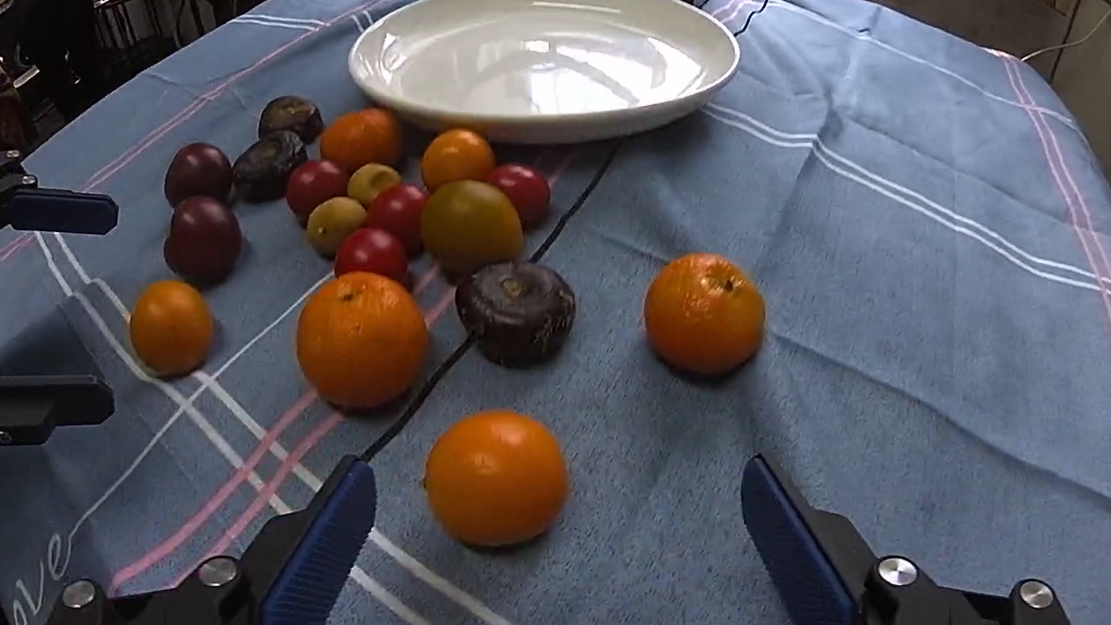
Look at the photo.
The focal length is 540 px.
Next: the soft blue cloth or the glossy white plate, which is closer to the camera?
The soft blue cloth
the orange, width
3.8 centimetres
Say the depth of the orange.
13.2 centimetres
